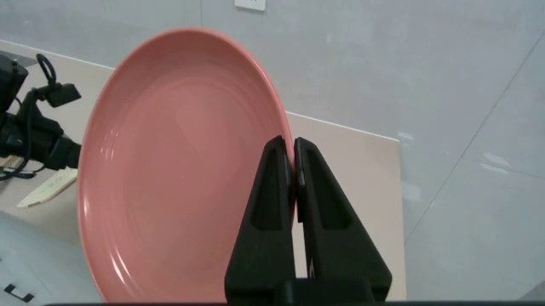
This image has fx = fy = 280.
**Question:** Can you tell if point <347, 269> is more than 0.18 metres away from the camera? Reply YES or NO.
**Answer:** NO

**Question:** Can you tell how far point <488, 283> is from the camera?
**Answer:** 100.5 centimetres

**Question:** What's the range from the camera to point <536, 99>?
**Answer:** 62.6 centimetres

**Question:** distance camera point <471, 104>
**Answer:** 68.0 centimetres

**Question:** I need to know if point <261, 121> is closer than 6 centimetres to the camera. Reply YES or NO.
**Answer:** NO

